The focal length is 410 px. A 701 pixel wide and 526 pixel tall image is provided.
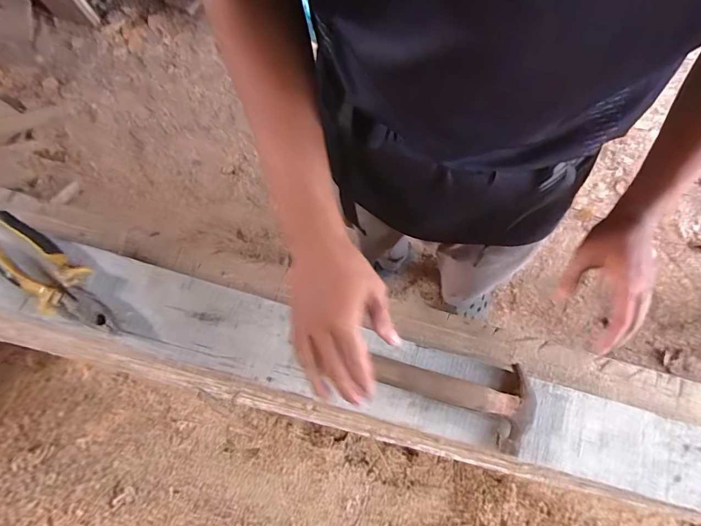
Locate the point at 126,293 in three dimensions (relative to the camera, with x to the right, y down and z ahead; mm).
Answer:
(-257, 36, 507)

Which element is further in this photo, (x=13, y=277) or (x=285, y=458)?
(x=285, y=458)

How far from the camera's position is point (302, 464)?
62.9cm

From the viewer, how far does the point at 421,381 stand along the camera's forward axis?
1.517 feet

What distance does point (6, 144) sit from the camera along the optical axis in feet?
5.051

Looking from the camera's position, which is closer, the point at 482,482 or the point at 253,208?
the point at 482,482

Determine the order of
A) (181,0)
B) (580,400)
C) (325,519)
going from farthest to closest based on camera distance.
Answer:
(181,0)
(325,519)
(580,400)

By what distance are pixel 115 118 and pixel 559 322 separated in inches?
69.58

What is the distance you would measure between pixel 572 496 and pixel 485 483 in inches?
5.13

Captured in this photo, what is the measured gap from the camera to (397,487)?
0.613 meters

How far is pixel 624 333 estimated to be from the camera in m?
0.422

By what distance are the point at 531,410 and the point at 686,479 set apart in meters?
0.213

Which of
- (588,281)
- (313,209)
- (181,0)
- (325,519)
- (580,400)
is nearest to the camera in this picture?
(313,209)

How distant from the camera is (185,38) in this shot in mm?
1726

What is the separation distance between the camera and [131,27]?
69.97 inches

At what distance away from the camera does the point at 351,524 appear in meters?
0.586

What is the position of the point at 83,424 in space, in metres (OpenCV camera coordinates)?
(-0.405, 0.249, 0.680)

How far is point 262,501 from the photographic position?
0.605 meters

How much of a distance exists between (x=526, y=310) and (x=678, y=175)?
0.976 meters

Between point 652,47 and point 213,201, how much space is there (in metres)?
1.417

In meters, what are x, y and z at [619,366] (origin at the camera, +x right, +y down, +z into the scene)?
(0.382, 0.147, 0.536)

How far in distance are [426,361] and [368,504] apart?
10.51 inches

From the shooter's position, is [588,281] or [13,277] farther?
[588,281]
